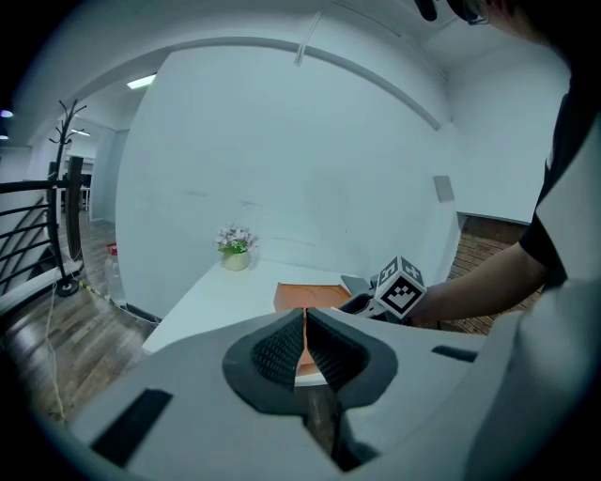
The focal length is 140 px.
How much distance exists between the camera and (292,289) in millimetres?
437

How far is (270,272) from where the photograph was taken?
0.67 meters

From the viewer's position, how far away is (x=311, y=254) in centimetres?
82.7

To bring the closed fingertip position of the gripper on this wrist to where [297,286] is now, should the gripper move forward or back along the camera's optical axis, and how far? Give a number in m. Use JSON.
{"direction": "forward", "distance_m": 0.353}

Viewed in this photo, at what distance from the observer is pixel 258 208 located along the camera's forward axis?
28.54 inches

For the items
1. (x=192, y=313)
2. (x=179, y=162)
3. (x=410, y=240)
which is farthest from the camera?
(x=410, y=240)

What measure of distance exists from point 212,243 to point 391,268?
827 millimetres

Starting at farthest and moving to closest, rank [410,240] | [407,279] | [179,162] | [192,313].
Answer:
[410,240] > [179,162] > [192,313] > [407,279]

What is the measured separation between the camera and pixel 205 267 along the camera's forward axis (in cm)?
74.5

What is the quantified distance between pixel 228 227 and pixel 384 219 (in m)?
0.92

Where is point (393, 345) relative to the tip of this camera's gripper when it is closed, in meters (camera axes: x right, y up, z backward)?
(0.033, 0.006, 0.061)

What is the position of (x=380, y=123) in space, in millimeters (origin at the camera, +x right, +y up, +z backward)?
(522, 772, -713)

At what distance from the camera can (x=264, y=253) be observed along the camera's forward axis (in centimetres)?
78.2

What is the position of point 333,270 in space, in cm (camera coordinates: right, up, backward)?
(20.1, -19.3, -87.4)

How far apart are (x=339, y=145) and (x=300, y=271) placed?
2.473 feet

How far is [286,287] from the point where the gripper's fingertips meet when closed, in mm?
350

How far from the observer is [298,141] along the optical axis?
676 mm

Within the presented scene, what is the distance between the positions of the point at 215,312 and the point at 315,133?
92.1 centimetres

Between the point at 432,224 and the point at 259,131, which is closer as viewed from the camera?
the point at 259,131

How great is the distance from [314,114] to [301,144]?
0.694ft

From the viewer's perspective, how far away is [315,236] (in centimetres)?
80.7

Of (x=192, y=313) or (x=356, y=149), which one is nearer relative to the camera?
(x=192, y=313)

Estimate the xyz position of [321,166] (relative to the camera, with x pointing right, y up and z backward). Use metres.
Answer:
(0.108, 0.401, -0.726)

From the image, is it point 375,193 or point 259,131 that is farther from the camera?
point 375,193

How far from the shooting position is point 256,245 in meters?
0.58

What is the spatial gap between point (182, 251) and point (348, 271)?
3.438 feet

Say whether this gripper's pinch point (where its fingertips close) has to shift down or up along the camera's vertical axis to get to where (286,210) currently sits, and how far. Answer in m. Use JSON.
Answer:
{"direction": "up", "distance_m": 0.208}
